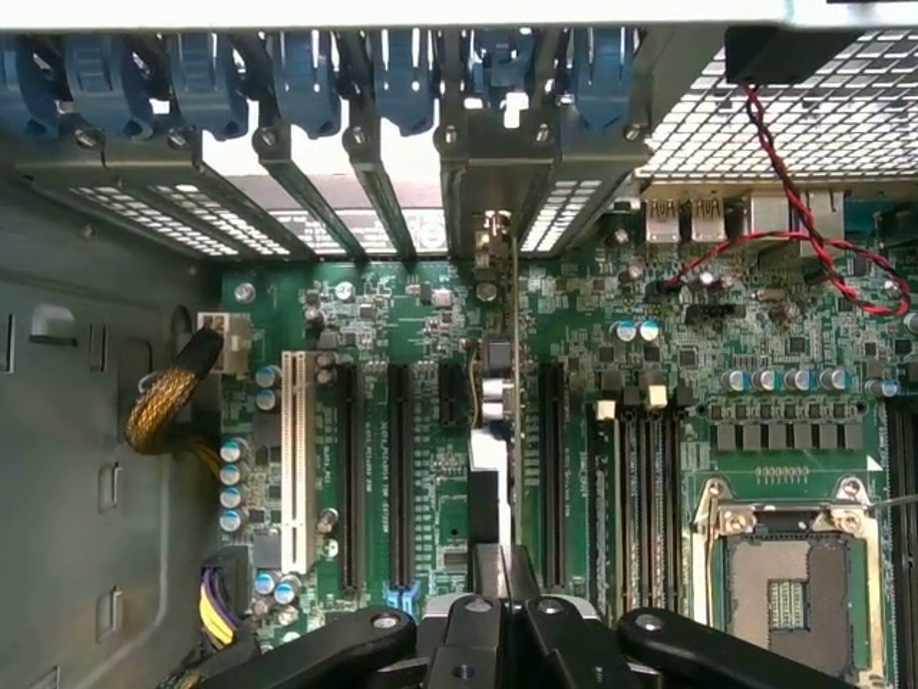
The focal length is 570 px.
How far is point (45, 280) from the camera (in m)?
0.146
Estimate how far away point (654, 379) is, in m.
0.230
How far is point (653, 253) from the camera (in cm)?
23.4
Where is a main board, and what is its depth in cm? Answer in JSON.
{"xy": [703, 444], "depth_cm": 23.1}
